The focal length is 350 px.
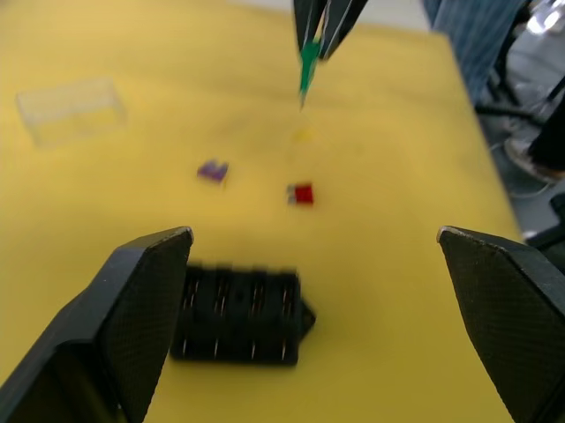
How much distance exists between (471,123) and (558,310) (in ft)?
1.07

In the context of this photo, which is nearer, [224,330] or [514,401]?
[514,401]

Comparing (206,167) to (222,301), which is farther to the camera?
(206,167)

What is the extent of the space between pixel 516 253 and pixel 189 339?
5.56 inches

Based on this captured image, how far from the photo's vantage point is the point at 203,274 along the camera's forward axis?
172mm

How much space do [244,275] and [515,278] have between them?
5.00 inches

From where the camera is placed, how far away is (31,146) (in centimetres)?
25.3

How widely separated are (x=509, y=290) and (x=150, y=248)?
0.250ft

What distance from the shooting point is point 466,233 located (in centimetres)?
8.7

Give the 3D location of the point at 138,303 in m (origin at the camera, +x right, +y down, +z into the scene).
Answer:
(-0.028, 0.019, 0.067)

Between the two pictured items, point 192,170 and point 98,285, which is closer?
point 98,285

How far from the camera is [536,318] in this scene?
64 mm

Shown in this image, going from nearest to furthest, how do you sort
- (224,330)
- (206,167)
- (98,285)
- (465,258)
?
(98,285)
(465,258)
(224,330)
(206,167)

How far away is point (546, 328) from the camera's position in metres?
0.06

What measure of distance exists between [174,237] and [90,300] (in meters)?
0.03

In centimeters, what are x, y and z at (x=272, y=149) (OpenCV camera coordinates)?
(-0.8, -4.7, 27.6)

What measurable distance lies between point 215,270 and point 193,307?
2.1cm

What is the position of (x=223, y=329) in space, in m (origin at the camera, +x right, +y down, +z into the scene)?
(-0.028, 0.057, 0.164)

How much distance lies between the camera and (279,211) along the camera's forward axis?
0.24 m

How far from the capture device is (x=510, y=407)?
0.226ft

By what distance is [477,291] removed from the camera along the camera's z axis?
8.3 centimetres

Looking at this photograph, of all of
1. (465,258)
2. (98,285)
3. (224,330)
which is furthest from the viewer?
(224,330)

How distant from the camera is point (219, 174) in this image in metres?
0.25
